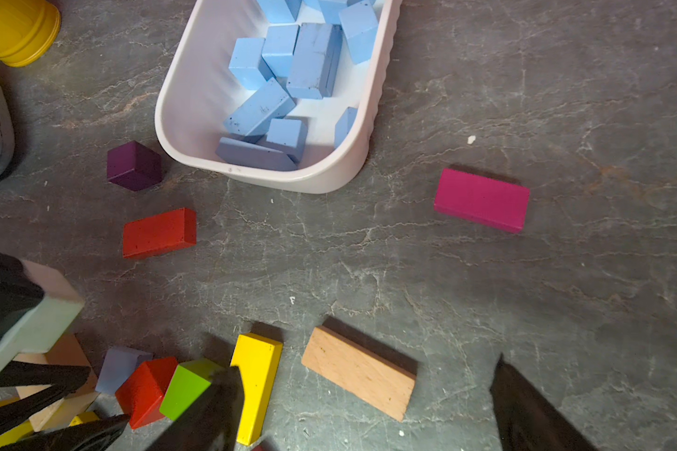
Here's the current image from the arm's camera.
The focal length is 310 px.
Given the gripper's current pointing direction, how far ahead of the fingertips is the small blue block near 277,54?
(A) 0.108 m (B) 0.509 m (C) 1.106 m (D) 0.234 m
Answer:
D
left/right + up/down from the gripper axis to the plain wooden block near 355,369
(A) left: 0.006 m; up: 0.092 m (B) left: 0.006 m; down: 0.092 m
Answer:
B
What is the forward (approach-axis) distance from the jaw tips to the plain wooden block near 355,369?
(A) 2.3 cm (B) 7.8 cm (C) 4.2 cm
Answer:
B
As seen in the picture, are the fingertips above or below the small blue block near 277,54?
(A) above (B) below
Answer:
B
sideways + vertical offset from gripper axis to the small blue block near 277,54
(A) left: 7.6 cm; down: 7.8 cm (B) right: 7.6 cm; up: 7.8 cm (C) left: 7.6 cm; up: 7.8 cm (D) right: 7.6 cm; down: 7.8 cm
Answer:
C
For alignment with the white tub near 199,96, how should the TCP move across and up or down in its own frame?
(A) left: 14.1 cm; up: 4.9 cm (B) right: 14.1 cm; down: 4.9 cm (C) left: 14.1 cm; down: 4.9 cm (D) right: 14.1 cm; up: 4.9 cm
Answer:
A
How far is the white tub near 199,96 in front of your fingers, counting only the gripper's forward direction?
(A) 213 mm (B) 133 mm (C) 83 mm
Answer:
A
